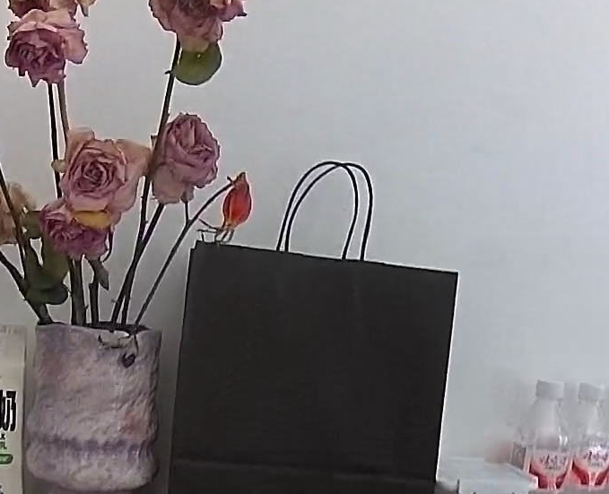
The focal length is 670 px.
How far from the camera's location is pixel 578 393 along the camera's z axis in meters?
0.73

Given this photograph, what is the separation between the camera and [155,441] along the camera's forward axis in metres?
0.64

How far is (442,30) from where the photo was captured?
782 millimetres

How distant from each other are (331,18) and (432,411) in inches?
18.32

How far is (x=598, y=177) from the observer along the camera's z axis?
30.97 inches

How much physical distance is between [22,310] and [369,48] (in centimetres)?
48.6

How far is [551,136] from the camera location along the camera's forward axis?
0.78 metres

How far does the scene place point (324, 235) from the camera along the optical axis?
28.27 inches

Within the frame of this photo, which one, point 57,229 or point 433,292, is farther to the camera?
point 433,292

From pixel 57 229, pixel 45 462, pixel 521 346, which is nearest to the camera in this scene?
pixel 57 229

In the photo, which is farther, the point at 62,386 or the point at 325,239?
the point at 325,239

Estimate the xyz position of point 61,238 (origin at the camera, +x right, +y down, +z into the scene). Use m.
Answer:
(-0.193, -0.013, 0.512)

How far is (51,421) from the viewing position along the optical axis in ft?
1.87

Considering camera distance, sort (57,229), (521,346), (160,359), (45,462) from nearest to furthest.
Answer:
1. (57,229)
2. (45,462)
3. (160,359)
4. (521,346)

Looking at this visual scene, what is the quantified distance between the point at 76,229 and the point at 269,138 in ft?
0.94

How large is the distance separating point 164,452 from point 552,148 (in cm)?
57.0

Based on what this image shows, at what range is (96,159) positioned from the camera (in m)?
0.50

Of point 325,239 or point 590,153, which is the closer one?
point 325,239

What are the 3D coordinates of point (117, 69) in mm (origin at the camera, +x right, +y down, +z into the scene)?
(-214, -209, 732)

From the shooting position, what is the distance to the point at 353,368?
2.024 feet

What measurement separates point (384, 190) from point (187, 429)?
34.0 centimetres

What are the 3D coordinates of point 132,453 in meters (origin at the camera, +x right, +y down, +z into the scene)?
(-0.164, 0.184, 0.588)

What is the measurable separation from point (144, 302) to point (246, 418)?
17.2cm
